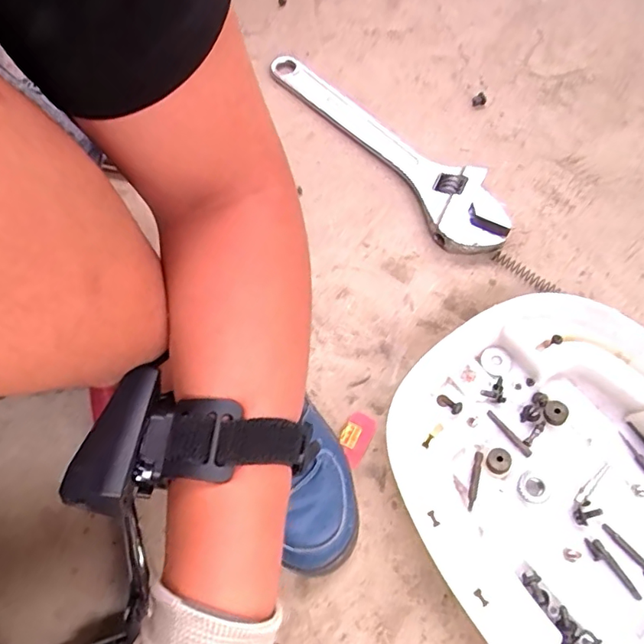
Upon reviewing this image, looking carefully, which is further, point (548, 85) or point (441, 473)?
point (548, 85)

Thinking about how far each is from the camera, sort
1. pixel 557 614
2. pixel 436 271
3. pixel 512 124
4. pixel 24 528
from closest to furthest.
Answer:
pixel 557 614
pixel 24 528
pixel 436 271
pixel 512 124

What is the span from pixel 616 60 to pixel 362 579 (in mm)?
671

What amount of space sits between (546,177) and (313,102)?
0.281 meters

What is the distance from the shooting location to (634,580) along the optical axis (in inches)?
16.23

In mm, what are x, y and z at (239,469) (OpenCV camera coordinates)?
(-36, 64, 226)

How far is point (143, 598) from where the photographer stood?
40.1cm

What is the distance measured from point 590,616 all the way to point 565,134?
0.500 meters

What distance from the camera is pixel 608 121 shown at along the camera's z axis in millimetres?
629

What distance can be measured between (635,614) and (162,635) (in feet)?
1.242

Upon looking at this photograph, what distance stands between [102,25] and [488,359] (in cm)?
40.9

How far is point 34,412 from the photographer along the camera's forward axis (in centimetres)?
48.5

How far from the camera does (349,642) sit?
0.408 metres

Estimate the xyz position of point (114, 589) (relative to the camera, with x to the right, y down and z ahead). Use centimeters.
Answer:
(-16.9, 21.7, 42.4)

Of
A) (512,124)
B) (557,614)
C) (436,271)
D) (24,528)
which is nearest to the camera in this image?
(557,614)

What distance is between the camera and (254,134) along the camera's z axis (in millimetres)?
251

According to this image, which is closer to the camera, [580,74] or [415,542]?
[415,542]

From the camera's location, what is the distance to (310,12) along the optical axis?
0.684 meters

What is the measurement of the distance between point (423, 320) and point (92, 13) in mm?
398

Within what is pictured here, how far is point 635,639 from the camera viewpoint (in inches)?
15.64

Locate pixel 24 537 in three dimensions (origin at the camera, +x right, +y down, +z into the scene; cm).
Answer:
(-25.5, 18.4, 44.6)

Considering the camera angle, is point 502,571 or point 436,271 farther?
point 436,271

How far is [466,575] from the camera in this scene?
1.316 feet
